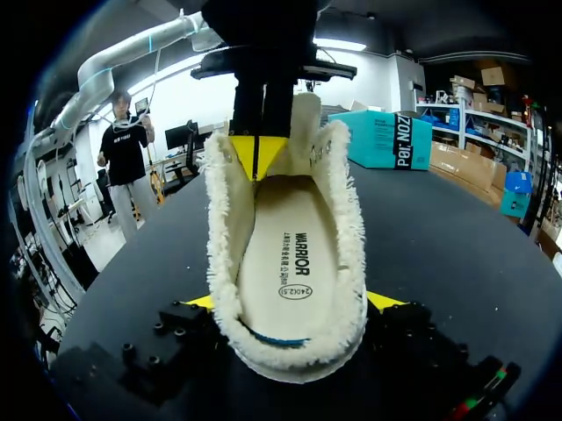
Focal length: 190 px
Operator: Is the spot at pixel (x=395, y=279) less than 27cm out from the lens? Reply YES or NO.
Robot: YES
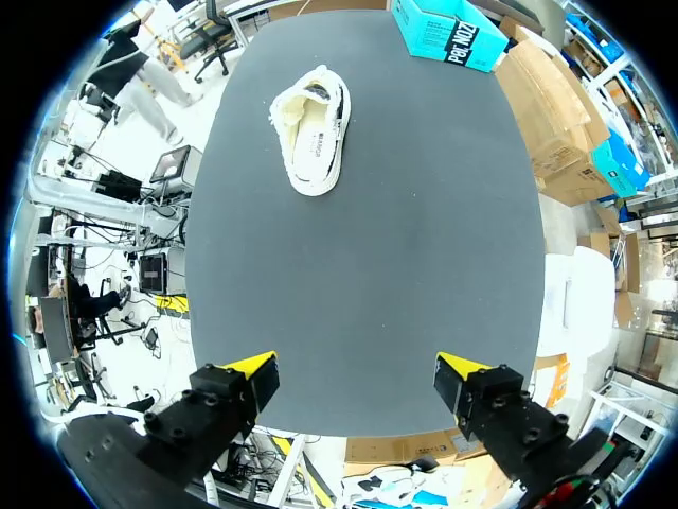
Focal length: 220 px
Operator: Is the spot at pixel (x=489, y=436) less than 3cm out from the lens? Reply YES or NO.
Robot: NO
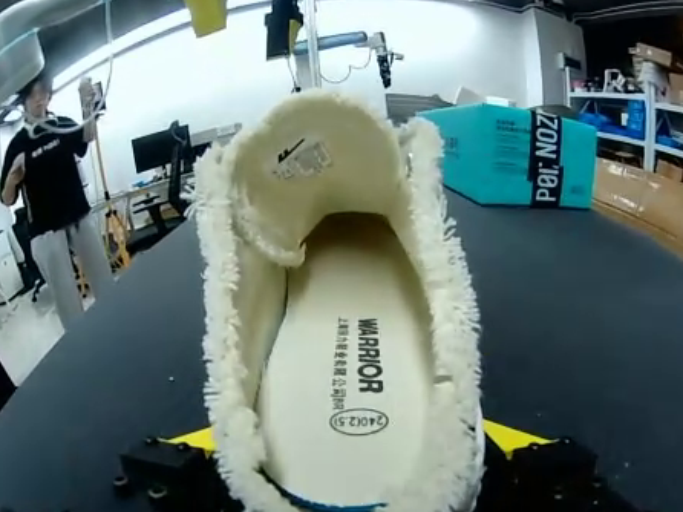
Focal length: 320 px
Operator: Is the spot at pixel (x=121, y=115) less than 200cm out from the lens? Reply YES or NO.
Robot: NO
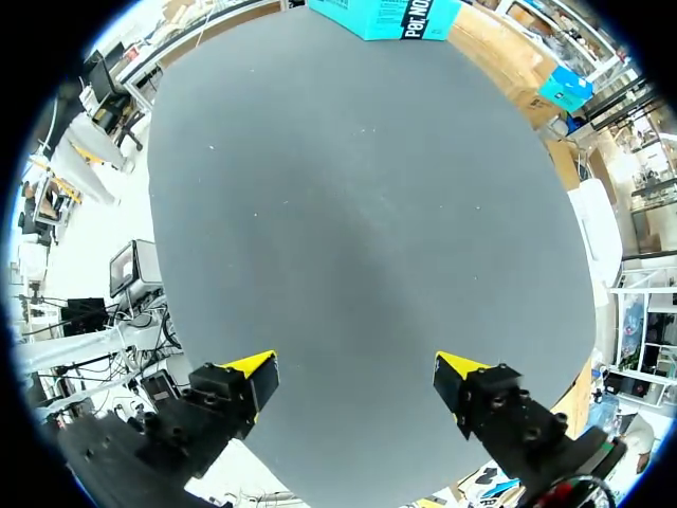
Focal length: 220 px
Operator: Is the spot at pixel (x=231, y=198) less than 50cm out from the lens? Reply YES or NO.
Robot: YES
